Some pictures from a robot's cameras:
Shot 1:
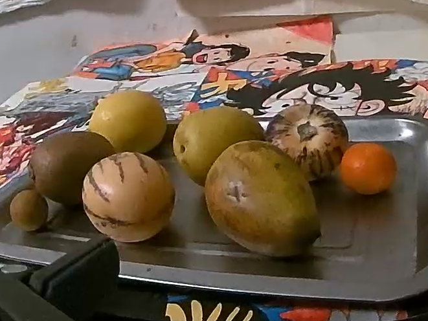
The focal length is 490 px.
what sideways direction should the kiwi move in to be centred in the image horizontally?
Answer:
right
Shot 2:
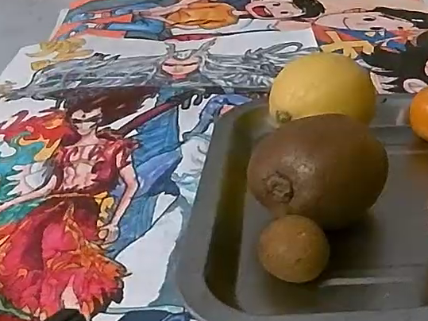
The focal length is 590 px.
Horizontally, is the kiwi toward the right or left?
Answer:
right
